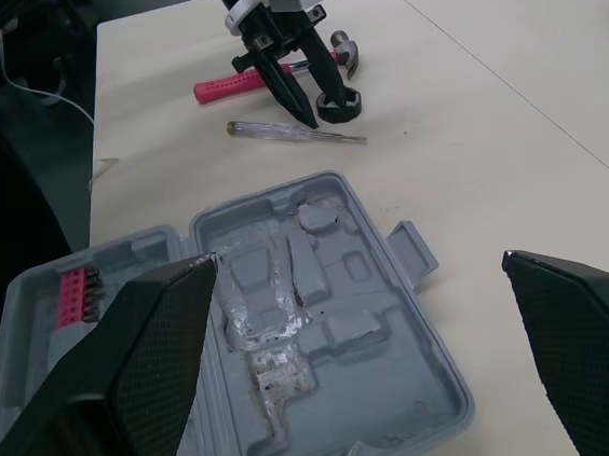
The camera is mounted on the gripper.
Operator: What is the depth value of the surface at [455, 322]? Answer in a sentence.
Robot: The distance from the camera to the surface at [455, 322] is 257 millimetres.
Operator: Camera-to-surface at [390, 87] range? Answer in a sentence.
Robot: Measured from the camera, the surface at [390, 87] is 432 millimetres away.
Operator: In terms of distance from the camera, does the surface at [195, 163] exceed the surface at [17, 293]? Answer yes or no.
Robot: Yes
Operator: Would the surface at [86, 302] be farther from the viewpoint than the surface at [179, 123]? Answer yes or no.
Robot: No
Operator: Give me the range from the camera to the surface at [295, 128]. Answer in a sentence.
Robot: Along the camera's viewing axis, the surface at [295, 128] is 397 millimetres out.
